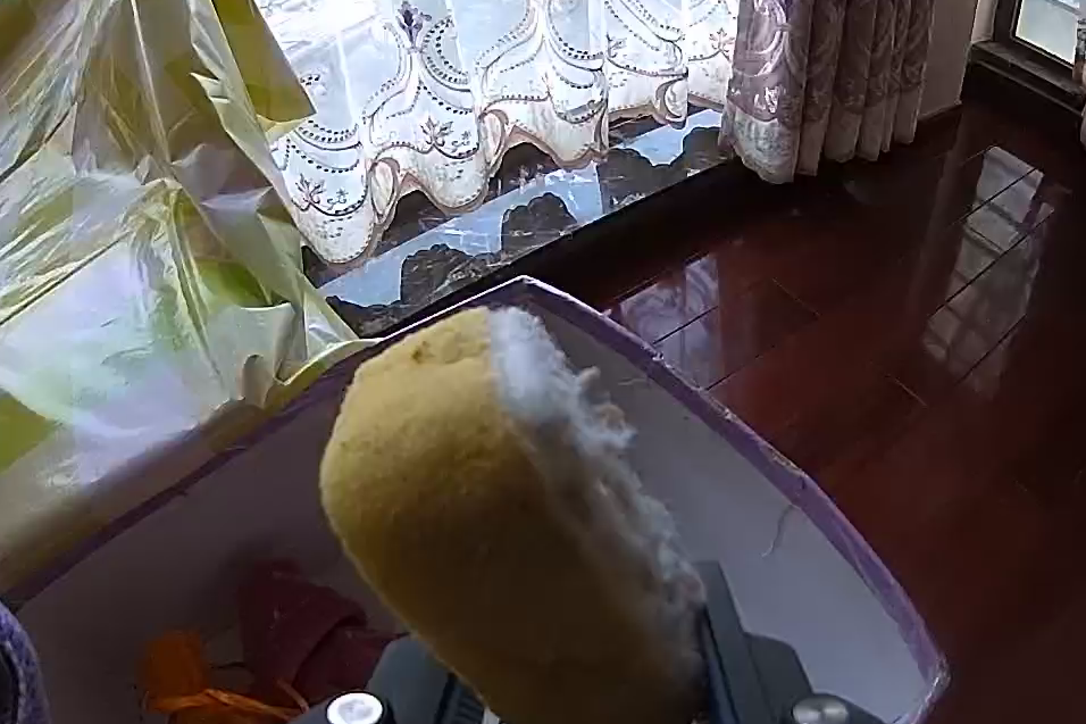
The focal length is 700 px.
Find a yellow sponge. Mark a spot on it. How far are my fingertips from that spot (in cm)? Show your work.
Where the fingertips would meet: pixel (595, 595), depth ≈ 12.9 cm
Yellow sponge: pixel (483, 498), depth ≈ 7.1 cm
Ahead = object depth - fingertip depth = 7.1 - 12.9 = -5.8 cm
Right of the fingertips ≈ -1.2 cm
Down from the fingertips ≈ -2.7 cm
Total distance = √(ahead² + right² + down²) = √((-5.8)² + (-1.2)² + (-2.7)²) = 6.5 cm
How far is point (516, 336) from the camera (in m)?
0.088
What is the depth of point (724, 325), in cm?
108.7
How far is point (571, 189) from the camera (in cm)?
121.8
